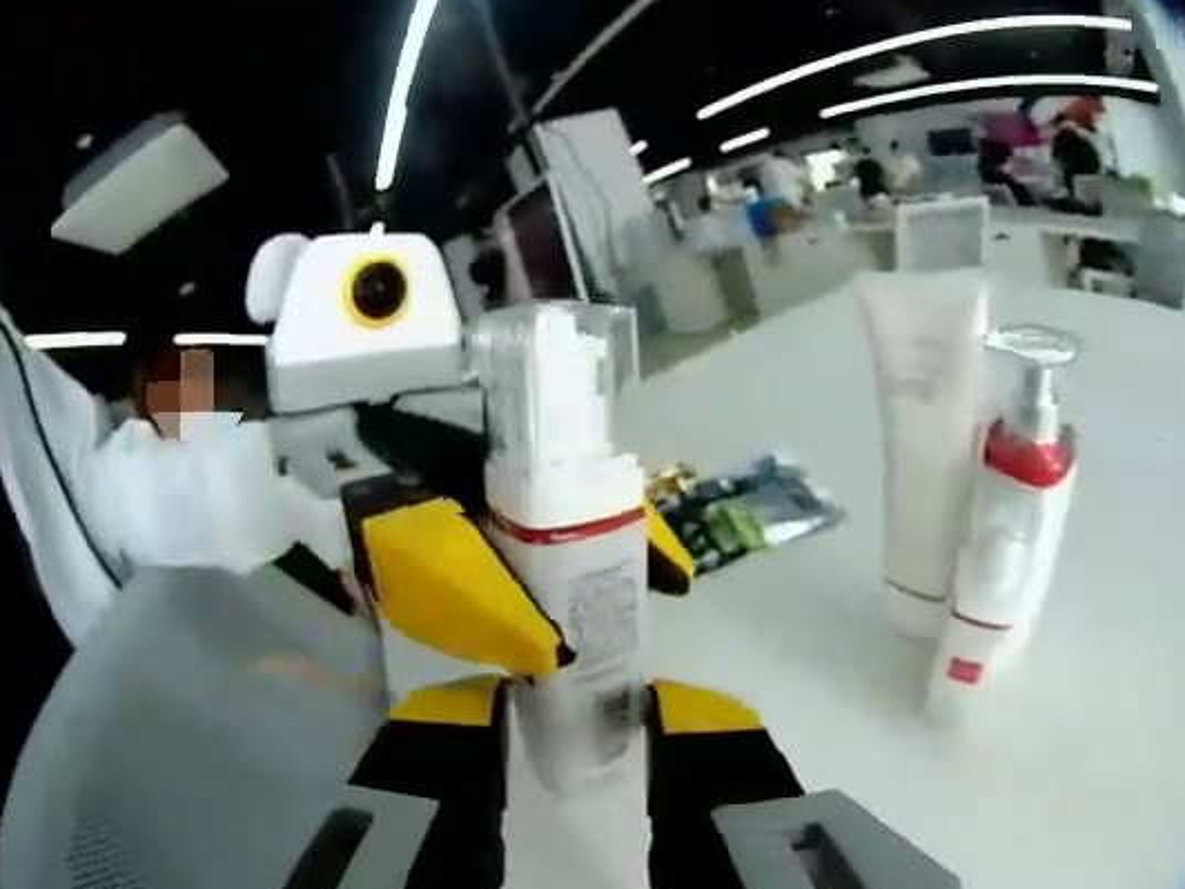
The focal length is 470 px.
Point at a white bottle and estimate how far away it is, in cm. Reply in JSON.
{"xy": [566, 529], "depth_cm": 8.4}
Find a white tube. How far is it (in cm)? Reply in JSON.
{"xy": [923, 317], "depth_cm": 14.0}
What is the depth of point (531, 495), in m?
0.083
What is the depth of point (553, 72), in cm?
286.8
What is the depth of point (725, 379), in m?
0.639
